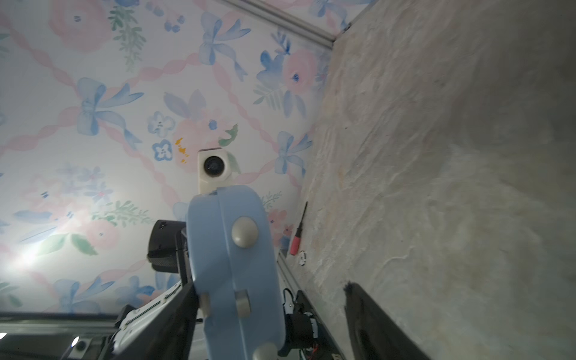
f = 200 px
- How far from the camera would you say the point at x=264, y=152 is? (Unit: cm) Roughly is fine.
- Approx. 71 cm.
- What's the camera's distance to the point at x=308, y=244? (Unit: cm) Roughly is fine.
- Approx. 58 cm.
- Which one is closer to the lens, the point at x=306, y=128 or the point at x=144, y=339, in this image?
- The point at x=144, y=339.
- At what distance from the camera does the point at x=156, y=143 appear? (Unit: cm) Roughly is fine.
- Approx. 62 cm.
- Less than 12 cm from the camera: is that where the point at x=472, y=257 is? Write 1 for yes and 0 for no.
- 0
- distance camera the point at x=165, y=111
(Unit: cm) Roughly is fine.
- Approx. 62 cm.
